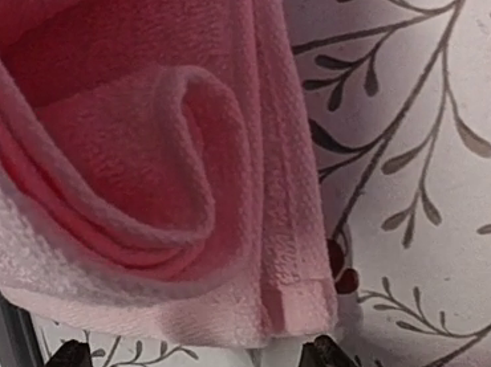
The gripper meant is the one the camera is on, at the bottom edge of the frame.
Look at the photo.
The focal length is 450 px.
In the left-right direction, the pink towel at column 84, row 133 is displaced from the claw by 2.1 centimeters to the left.
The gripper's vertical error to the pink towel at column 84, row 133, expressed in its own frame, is 5.2 centimeters up.
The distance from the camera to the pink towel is 8.1 centimeters.
